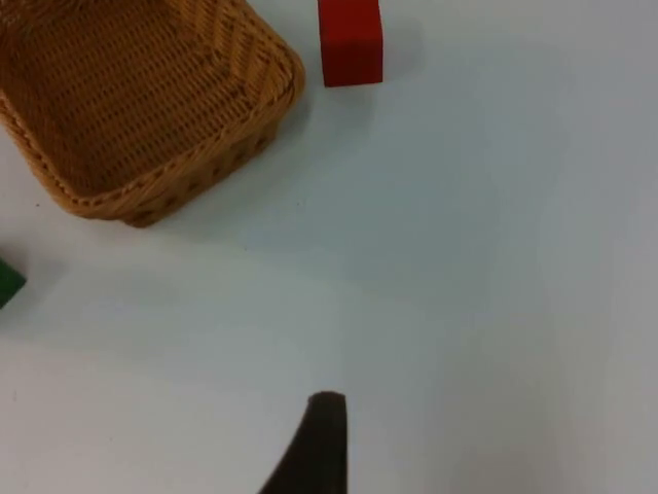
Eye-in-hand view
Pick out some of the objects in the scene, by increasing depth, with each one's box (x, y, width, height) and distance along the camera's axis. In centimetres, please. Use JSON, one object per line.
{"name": "red block", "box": [319, 0, 64, 86], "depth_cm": 48.0}
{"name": "brown wicker basket", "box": [0, 0, 304, 226], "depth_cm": 51.0}

